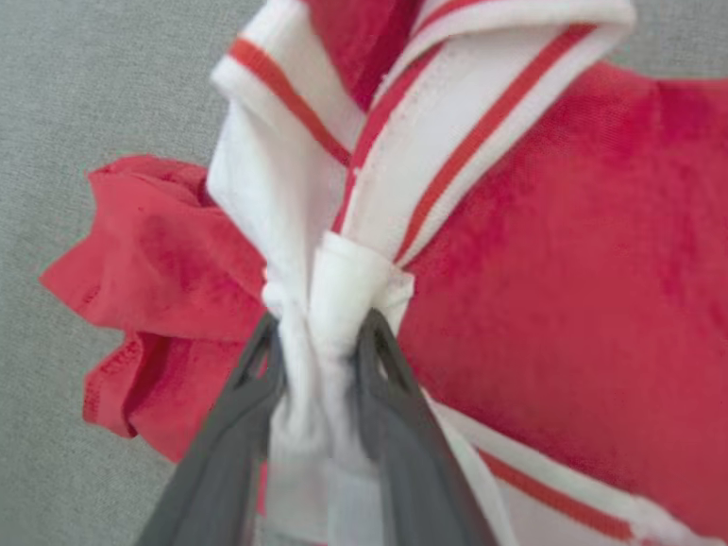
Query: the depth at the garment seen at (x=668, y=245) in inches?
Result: Approximately 5.2 inches.
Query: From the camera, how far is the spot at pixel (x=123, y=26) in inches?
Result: I'd say 8.7 inches.
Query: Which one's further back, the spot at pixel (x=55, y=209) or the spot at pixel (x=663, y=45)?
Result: The spot at pixel (x=55, y=209) is farther.
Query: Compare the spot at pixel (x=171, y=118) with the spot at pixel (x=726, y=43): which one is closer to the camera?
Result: The spot at pixel (x=726, y=43), I think.
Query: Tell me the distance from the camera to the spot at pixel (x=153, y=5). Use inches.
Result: 8.7 inches or so.
